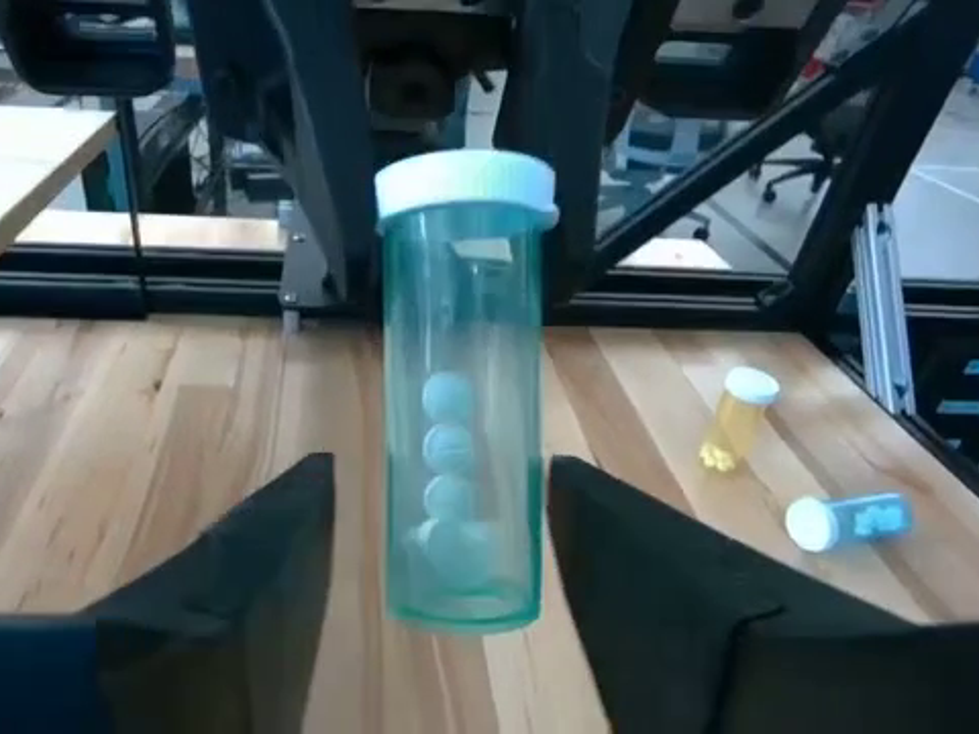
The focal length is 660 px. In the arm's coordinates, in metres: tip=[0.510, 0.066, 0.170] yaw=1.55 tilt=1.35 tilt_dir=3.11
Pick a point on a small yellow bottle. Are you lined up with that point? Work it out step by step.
Small yellow bottle: at (749, 394)
Spot straight below the gripper: (455, 488)
Offset right in the picture ≈ 0.188 m
Offset up in the picture ≈ 0.213 m
Picture right, in the arm's axes = (cos(yaw), sin(yaw)) = (cos(1.55), sin(1.55)) = (0.021, 1.000)
Picture up, in the arm's axes = (-sin(yaw), cos(yaw)) = (-1.000, 0.021)
Move = offset right × picture right + offset up × picture up = 0.188 × (0.021, 1.000) + 0.213 × (-1.000, 0.021) = (-0.209, 0.192) m
Target = tip + move = (0.510, 0.066) + (-0.209, 0.192) = (0.301, 0.258) m
Length of the move = √((-0.209)² + 0.192²) = 0.284 m
Lined up (within 0.02 m)? 0.284 ≥ 0.02, so no
